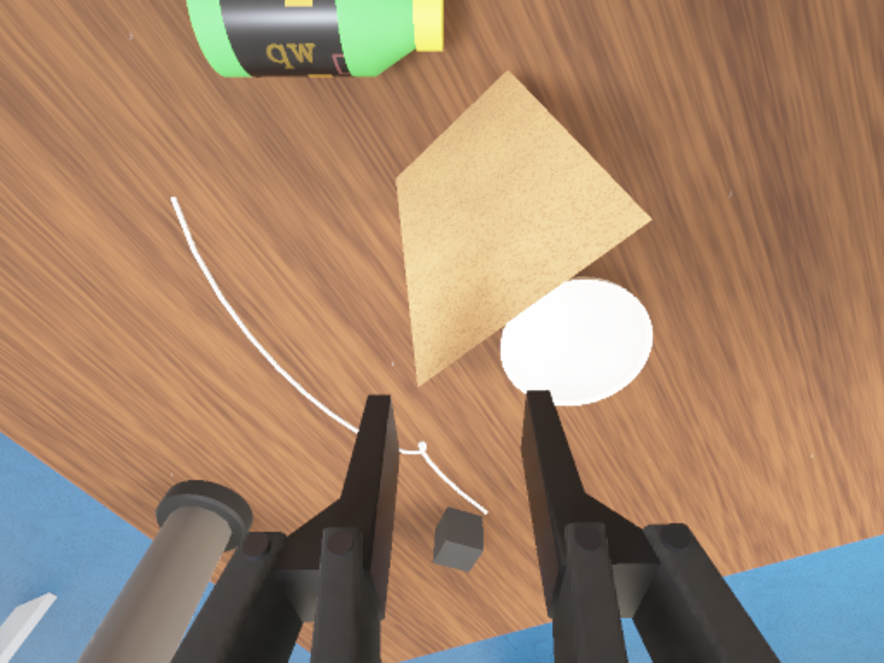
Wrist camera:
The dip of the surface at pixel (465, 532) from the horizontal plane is 90°.
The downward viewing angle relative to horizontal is 59°.
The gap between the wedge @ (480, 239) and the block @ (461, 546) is 28.2 cm.
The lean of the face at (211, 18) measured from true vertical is 87°.
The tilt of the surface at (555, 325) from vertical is 90°.
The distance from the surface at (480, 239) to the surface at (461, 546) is 33.8 cm.
